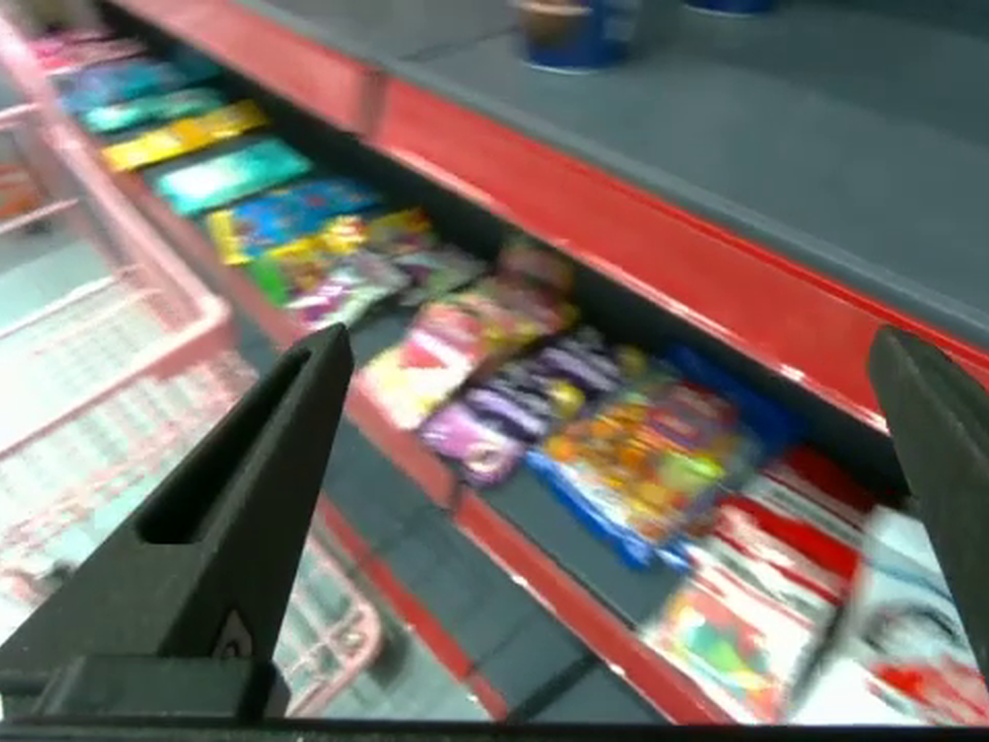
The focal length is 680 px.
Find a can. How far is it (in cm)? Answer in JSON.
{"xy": [577, 31], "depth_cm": 35.6}
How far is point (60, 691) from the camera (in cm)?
6.2
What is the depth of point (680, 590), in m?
0.583
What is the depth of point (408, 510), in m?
1.120
